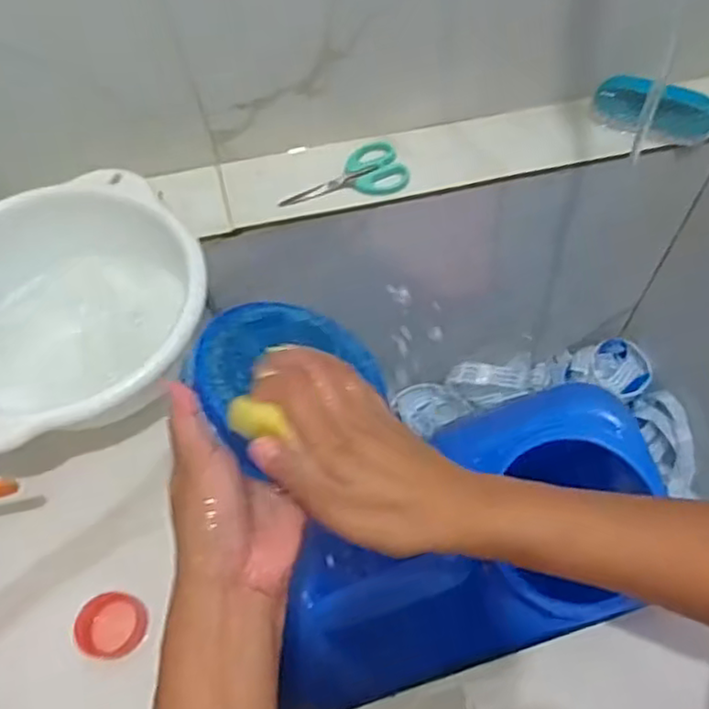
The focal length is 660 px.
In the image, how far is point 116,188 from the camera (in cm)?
55.0

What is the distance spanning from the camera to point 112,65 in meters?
0.615

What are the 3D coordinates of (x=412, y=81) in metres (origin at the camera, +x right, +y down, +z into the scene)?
(0.057, -0.254, 0.609)

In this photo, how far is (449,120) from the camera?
0.651m

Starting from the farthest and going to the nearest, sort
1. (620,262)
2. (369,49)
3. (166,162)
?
(620,262), (166,162), (369,49)

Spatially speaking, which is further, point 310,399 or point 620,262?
point 620,262

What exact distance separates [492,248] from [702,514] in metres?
0.491

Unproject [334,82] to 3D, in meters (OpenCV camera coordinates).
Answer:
(-0.014, -0.247, 0.606)

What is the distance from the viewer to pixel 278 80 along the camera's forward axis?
1.964ft

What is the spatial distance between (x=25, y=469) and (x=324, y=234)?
1.048 ft

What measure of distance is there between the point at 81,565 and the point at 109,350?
16.2 centimetres

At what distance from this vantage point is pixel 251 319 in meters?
0.423

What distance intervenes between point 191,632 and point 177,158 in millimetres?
465

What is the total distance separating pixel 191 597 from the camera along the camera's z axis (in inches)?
13.05

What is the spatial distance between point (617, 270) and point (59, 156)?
633 millimetres

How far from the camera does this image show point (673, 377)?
0.851 meters

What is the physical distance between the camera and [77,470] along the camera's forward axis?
52.9cm

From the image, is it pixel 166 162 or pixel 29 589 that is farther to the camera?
pixel 166 162

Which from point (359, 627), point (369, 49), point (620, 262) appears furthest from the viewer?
point (620, 262)

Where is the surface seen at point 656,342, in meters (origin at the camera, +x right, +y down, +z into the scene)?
(0.428, -0.018, 0.879)

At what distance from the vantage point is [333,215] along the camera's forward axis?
2.077 ft

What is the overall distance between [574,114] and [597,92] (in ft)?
0.101

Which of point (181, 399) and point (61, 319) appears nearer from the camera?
point (181, 399)
